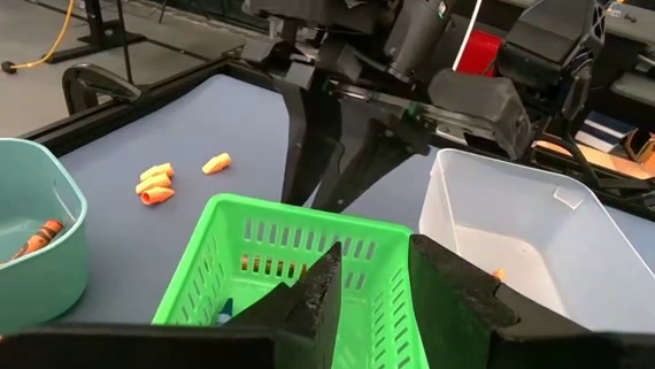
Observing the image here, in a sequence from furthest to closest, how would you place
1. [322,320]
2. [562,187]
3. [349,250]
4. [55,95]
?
[55,95], [562,187], [349,250], [322,320]

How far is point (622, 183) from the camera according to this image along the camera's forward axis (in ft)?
1.296

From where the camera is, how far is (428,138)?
19.9 centimetres

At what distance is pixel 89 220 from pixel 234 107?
0.664 ft

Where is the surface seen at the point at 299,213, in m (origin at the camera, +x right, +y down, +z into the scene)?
(-0.015, 0.016, 0.203)

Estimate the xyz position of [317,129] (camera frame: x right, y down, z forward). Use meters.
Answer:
(-0.006, -0.033, 0.225)

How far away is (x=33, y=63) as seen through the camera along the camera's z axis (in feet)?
6.866

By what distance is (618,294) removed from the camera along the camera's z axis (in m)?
0.230

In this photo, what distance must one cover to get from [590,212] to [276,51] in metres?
0.255

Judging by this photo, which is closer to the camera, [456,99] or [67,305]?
[456,99]

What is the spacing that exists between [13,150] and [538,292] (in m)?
0.361

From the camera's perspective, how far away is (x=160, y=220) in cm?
26.8

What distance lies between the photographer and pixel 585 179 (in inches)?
15.64

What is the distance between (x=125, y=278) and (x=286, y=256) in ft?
0.328

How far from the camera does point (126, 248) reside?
0.243 m

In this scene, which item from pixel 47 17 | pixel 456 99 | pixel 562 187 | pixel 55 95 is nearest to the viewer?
pixel 456 99

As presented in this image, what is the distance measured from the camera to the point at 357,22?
174 mm

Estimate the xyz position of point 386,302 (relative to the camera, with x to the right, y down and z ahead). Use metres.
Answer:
(0.033, 0.065, 0.204)

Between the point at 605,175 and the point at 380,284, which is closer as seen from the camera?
the point at 380,284

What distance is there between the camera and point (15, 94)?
1839mm

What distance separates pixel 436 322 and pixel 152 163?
0.971 feet

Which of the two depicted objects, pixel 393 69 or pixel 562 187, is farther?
pixel 562 187

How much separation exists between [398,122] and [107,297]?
0.189 m
